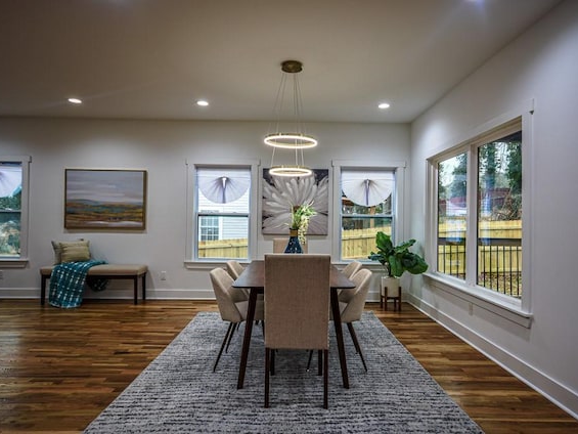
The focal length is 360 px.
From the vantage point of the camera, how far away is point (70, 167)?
550 centimetres

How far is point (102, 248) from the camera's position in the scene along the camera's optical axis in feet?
18.1

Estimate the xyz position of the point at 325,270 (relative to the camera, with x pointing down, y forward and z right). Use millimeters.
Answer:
(336, 2280, 230)

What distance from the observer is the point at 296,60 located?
134 inches

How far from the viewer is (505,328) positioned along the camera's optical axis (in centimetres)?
302

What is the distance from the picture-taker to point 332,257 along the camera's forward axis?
17.9ft

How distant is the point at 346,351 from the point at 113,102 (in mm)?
4156

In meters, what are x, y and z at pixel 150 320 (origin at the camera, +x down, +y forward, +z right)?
(1.23, 4.31, -1.64)

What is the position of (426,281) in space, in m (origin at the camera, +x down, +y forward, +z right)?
(0.85, 4.78, 1.80)

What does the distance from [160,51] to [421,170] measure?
3606 millimetres

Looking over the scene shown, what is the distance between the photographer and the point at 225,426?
81.3 inches

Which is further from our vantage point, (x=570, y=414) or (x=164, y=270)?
(x=164, y=270)

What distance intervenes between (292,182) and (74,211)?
3.32m

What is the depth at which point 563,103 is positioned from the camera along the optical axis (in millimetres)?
2438

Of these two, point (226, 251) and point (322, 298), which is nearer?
point (322, 298)

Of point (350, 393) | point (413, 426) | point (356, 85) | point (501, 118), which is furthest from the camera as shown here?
point (356, 85)

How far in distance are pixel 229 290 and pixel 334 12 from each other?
2.35m

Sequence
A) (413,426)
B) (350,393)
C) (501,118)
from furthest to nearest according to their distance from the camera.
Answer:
(501,118) → (350,393) → (413,426)

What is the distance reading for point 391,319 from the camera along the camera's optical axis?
175 inches

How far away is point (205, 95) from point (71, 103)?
6.24 feet

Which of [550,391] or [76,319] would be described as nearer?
[550,391]

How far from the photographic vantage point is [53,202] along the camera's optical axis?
18.1 feet

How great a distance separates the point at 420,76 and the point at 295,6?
5.88ft
